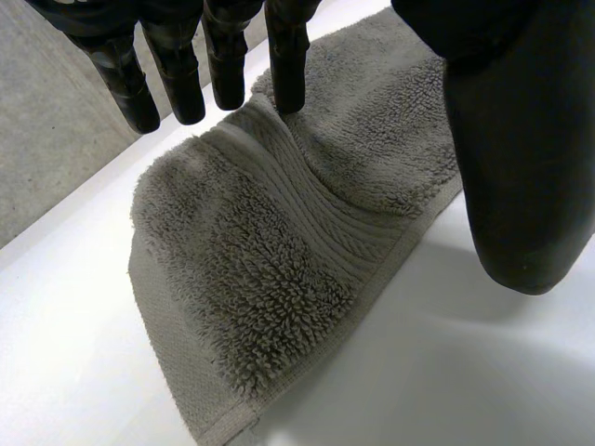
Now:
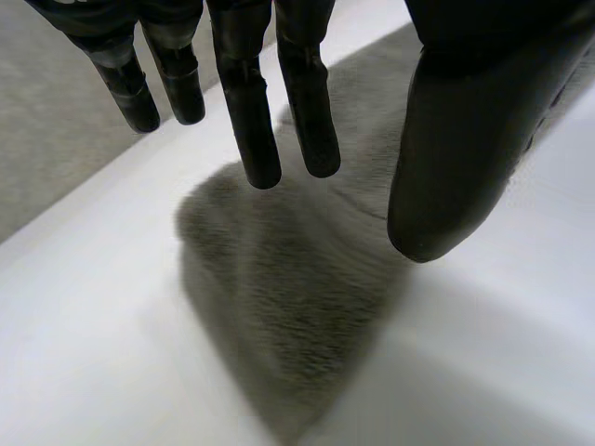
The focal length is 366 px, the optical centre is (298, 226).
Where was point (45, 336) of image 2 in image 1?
[13, 352]
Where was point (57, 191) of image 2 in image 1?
[45, 202]
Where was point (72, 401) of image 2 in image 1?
[31, 423]
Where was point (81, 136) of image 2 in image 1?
[68, 144]
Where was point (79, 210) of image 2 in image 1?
[64, 219]
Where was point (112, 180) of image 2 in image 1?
[99, 187]
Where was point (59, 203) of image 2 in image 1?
[47, 213]
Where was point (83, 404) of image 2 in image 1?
[42, 426]
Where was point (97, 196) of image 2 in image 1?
[82, 204]
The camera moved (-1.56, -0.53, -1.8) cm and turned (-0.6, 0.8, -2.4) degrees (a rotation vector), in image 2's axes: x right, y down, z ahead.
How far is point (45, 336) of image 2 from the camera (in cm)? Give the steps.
Same point in image 1: (13, 352)
Lens distortion: small
Corrected for the turn = (13, 352) rotated by (0.6, -0.8, 2.4) degrees = (1, 337)
Disparity in x = 1 - 45 = -44 px
Pixels from centre = 1 - 298 = -297 px
Depth = (focal length * move right - pixels from centre * move ahead) / disparity = (366 * (-1.56) - (-297) * (-1.8)) / (-44) = (-570.96 - 534.6) / (-44) = -1105.56 / (-44) = 25.1 cm
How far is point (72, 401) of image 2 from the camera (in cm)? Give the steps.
Same point in image 1: (31, 423)
Lens distortion: small
Corrected for the turn = (31, 423) rotated by (0.6, -0.8, 2.4) degrees = (17, 409)
Disparity in x = 17 - 72 = -55 px
Pixels from centre = 17 - 298 = -281 px
Depth = (focal length * move right - pixels from centre * move ahead) / disparity = (366 * (-1.56) - (-281) * (-1.8)) / (-55) = (-570.96 - 505.8) / (-55) = -1076.76 / (-55) = 19.6 cm
